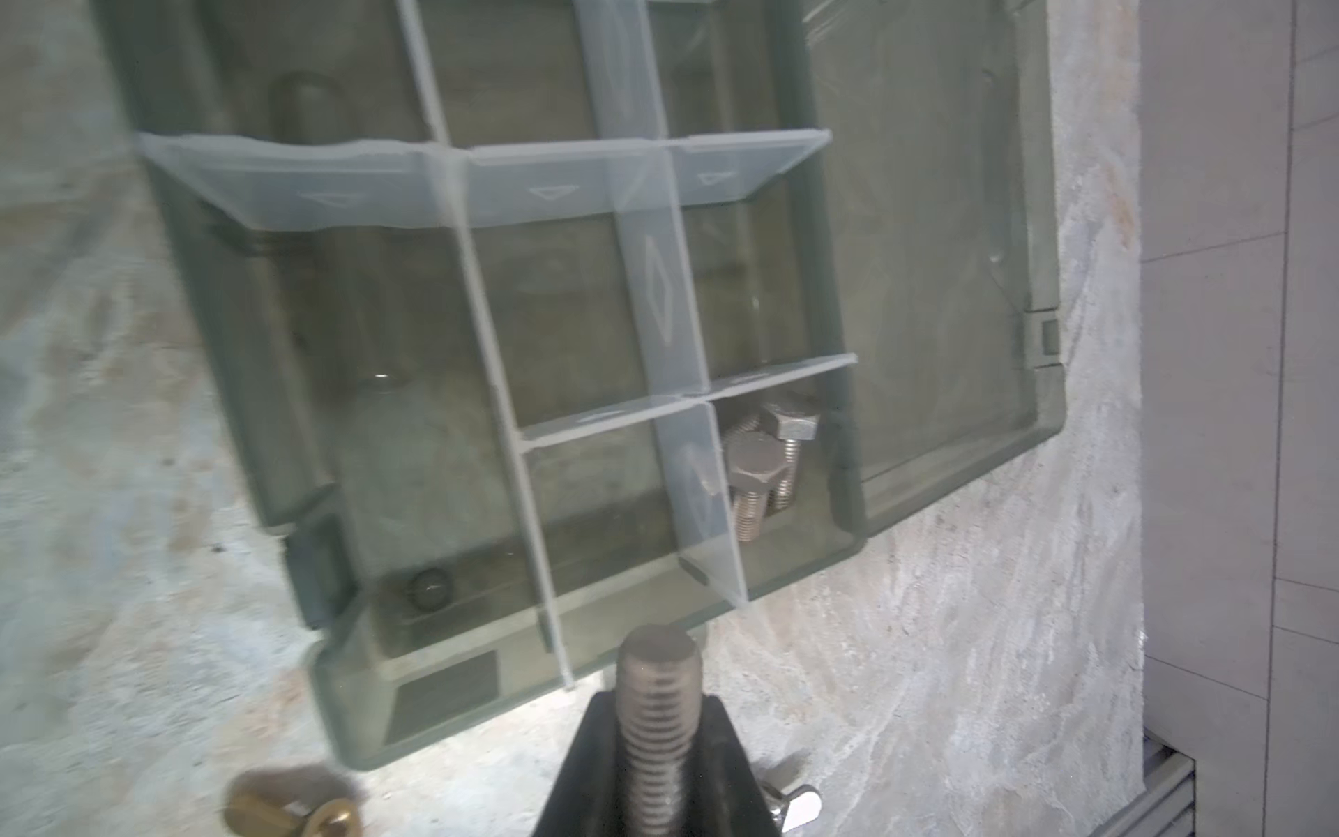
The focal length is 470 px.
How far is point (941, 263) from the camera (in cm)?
25.9
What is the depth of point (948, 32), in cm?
24.5
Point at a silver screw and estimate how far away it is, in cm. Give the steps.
Pixel: (657, 687)
Edge pixels: (619, 730), (696, 730)
Size in pixels = 696 − 619 = 77 px
Physical size ≈ 1.1 cm
Distance = focal length × physical size ÷ size in pixels = 470 × 1.1 ÷ 77 = 6.7 cm
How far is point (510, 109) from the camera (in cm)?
17.0
